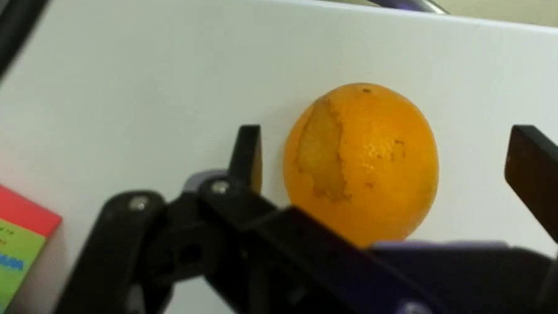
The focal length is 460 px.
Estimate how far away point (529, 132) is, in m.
0.15
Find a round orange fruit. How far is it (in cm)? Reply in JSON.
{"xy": [360, 147], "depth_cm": 21.6}
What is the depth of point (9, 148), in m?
0.29
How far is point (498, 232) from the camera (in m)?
0.32
